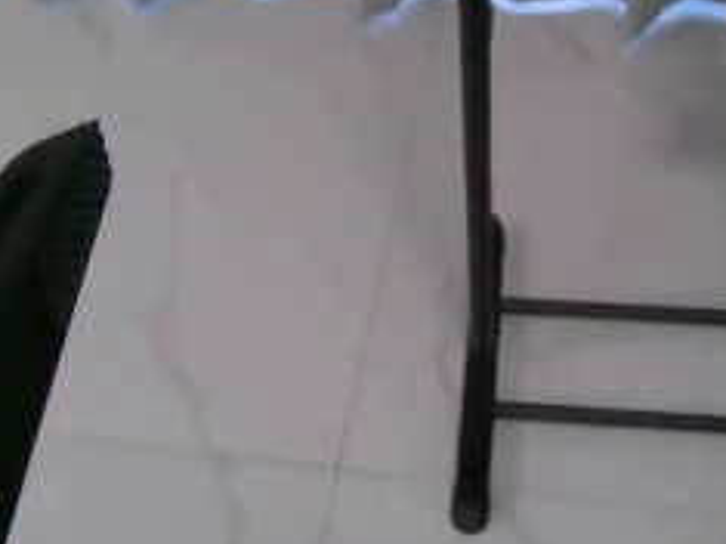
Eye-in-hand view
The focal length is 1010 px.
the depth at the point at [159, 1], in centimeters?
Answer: That's 169.0 cm.
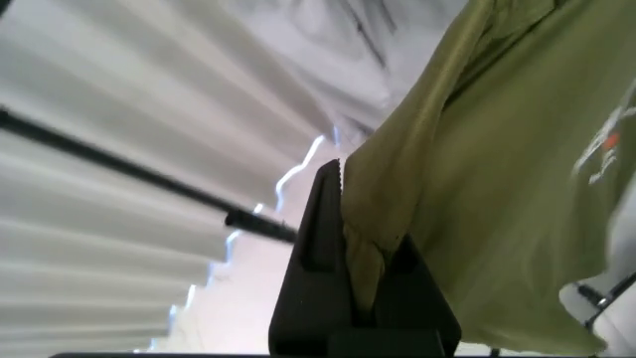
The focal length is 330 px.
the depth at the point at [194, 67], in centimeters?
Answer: That's 100.3 cm.
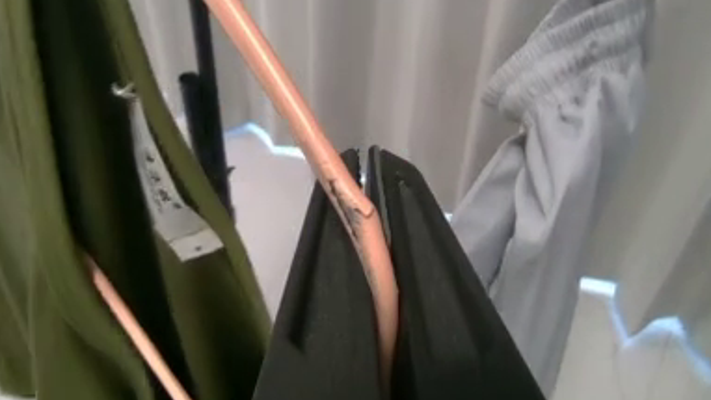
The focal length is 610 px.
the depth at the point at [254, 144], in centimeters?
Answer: That's 180.2 cm.
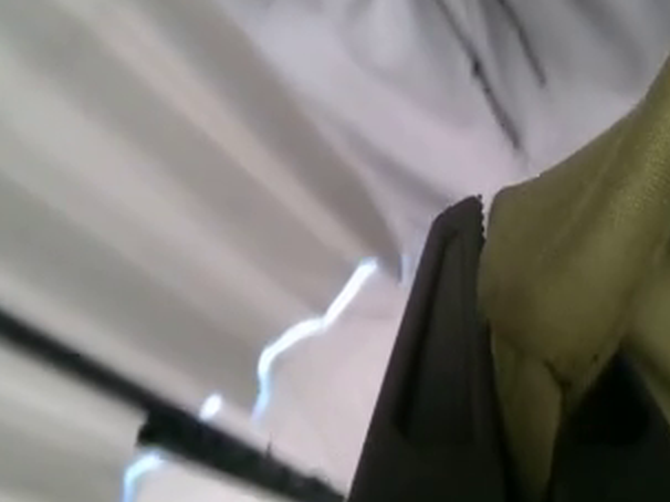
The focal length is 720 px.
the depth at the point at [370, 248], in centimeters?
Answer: That's 152.8 cm.
